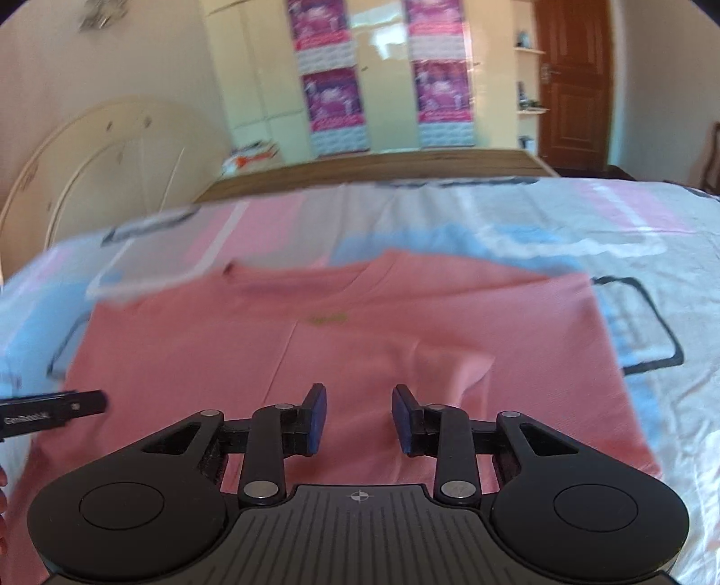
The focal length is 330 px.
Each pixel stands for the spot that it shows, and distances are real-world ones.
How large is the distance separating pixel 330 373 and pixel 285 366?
0.034m

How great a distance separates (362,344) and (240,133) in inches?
98.85

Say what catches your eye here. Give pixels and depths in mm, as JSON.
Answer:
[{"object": "bedsheet", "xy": [563, 234], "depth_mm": 307}, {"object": "brown door", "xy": [572, 81], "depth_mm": 1941}, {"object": "pale wardrobe", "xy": [266, 81], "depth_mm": 1875}, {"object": "cream arched headboard", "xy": [104, 162], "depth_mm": 992}]

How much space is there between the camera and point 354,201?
0.426m

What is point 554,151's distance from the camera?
2.415 m

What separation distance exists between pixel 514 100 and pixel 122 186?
2.453 metres

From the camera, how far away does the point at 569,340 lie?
203 millimetres

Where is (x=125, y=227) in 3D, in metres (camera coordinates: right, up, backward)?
(-0.487, 0.174, -0.554)

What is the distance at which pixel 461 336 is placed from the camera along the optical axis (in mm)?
223

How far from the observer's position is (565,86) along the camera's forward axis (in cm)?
198.9

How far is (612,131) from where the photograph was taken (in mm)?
2149

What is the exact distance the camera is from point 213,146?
1.891 m

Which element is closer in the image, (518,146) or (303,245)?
(303,245)

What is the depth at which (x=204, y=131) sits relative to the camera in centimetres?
176.9

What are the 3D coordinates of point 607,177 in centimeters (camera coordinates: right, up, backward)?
(228.5, 123.1, -228.9)

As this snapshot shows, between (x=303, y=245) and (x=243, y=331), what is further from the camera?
(x=303, y=245)

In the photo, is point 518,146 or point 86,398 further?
point 518,146

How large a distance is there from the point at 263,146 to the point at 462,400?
7.979ft
